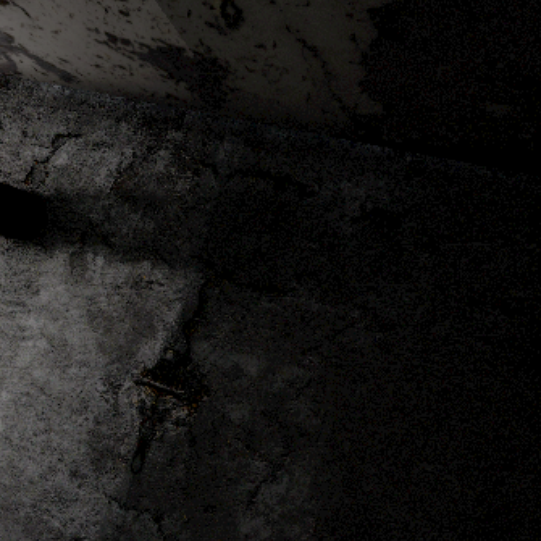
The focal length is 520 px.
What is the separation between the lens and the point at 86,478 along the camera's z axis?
18.9ft

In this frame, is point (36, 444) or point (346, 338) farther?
point (36, 444)

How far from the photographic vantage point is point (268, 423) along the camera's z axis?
5.42 meters

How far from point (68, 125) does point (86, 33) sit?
2083mm

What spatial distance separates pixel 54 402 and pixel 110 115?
11.1 ft

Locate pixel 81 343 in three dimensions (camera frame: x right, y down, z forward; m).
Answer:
(-2.14, 0.77, 5.90)

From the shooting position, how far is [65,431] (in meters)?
5.84

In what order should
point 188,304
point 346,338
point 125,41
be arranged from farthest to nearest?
point 188,304, point 346,338, point 125,41

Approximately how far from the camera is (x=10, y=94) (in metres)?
6.42

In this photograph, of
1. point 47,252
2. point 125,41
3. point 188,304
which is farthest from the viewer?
point 47,252

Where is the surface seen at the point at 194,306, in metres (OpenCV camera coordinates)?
(-0.83, 0.34, 5.67)

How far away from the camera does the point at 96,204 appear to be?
6020mm

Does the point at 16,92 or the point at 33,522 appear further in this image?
the point at 16,92

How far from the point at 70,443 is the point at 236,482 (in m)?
1.87

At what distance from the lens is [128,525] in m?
5.62

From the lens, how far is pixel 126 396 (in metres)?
5.74

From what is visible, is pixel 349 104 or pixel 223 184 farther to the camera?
pixel 223 184

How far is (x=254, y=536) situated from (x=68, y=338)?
9.17 feet

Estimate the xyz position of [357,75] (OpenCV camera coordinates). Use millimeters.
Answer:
(668, -1520, 3830)

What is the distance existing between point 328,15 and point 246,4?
1.83 ft

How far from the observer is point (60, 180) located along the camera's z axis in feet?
20.2

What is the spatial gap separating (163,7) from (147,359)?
3658 millimetres

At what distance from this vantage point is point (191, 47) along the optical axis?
408cm
